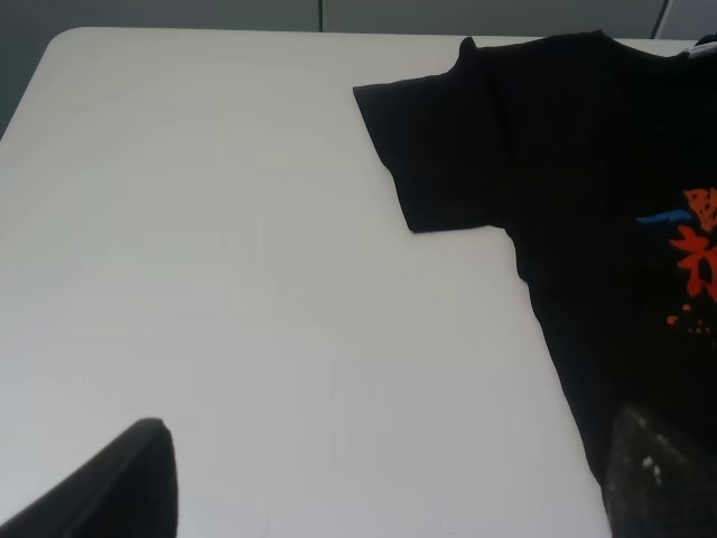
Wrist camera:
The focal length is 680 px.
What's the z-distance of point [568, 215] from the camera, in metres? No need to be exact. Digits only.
0.52
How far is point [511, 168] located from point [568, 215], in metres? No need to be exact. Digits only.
0.06
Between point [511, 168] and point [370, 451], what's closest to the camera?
point [370, 451]
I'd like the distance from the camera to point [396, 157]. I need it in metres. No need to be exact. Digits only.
0.55
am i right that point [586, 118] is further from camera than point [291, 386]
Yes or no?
Yes
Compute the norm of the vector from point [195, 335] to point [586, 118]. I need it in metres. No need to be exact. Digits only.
0.38
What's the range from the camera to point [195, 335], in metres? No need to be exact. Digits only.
0.44
